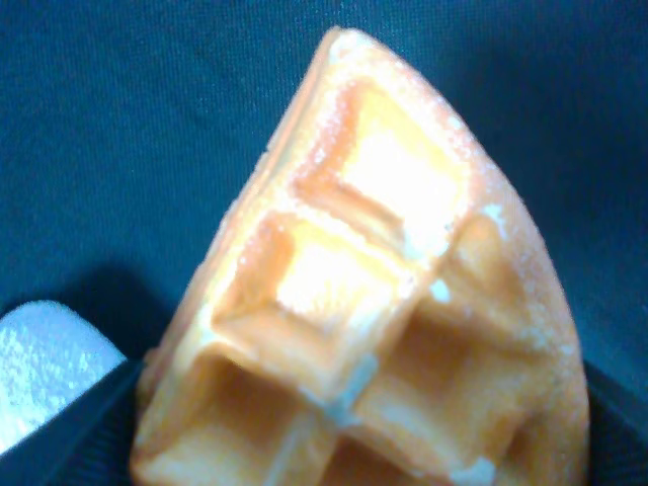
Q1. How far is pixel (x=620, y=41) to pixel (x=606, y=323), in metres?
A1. Best guess: 0.120 m.

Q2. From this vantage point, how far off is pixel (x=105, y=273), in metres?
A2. It's about 0.271 m away.

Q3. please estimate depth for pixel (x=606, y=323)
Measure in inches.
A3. Approximately 10.7 in.

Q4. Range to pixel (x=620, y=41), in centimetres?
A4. Estimated at 25.7 cm.

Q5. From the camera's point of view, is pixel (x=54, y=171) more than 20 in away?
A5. no

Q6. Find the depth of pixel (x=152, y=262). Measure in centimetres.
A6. Roughly 27.1 cm.

